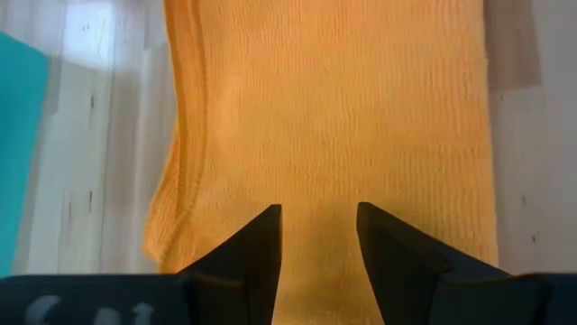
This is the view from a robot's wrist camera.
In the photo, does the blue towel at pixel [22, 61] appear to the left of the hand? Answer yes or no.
Yes.
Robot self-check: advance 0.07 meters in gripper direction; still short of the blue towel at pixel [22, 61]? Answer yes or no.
Yes.
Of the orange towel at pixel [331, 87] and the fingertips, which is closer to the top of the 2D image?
The orange towel at pixel [331, 87].
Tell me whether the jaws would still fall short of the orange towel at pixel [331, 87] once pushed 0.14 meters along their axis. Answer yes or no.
No.
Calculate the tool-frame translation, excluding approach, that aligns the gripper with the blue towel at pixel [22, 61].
0.243 meters left; 0.054 meters up.
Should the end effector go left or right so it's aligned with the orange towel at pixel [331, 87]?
Right.
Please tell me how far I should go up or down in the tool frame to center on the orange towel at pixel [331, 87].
0.042 meters up.
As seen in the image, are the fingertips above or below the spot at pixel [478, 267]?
Above.
